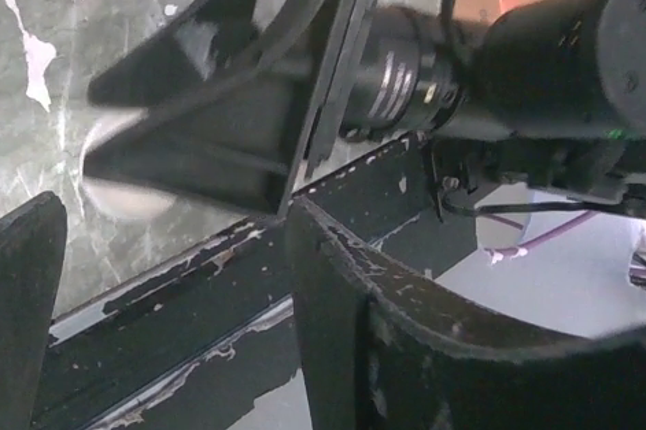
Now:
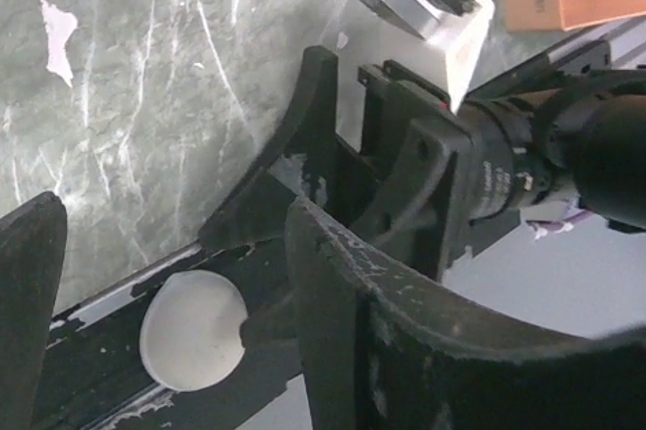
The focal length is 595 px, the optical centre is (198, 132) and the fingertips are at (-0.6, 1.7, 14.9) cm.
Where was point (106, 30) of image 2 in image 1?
[82, 60]
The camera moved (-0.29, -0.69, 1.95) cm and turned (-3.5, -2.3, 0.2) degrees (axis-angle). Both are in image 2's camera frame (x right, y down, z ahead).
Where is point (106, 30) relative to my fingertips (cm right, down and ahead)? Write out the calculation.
In image 1: (82, 60)
Lens distortion: small
With the camera's turn undone = (82, 60) rotated by (3.5, 2.3, -0.2) degrees = (105, 24)
Disparity in y = 24 - 30 = -6 px, too small to triangulate
Depth by eye ≈ 28.2 cm
Right of the camera = (x - centre x) * depth / focal length = (106 - 198) * 28.2 / 595 = -4.4 cm
Down from the camera = (y - centre y) * depth / focal length = (30 - 132) * 28.2 / 595 = -4.8 cm
From the fingertips = (right, down, depth) - fingertips = (-4.4, -4.8, 28.2) - (-0.6, 1.7, 14.9) = (-3.8, -6.5, 13.3) cm
Would the fingertips close on that exact spot? no
